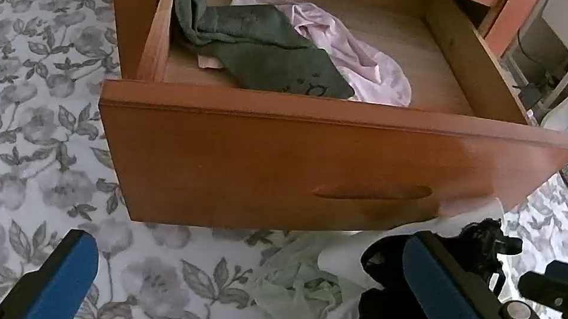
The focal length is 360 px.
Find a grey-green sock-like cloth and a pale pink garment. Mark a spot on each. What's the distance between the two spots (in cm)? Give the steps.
Grey-green sock-like cloth: pixel (254, 41), depth ≈ 33.6 cm
Pale pink garment: pixel (376, 79), depth ≈ 34.0 cm
Offset across the image ≈ 12.4 cm
Depth offset = 34.0 − 33.6 = 0.4 cm
Distance = √(offset across the image² + depth offset²) = √(12.4² + 0.4²) = 12.4 cm
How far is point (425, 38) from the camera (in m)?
0.454
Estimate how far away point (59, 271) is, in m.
0.086
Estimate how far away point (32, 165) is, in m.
0.428
